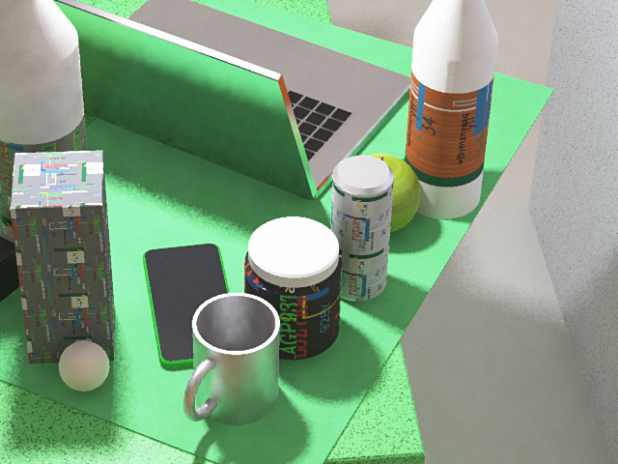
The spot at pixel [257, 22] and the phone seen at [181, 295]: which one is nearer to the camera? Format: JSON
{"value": "phone seen at [181, 295]"}
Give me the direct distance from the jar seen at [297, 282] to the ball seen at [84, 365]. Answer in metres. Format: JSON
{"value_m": 0.19}
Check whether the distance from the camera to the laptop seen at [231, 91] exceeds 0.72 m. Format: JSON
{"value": true}
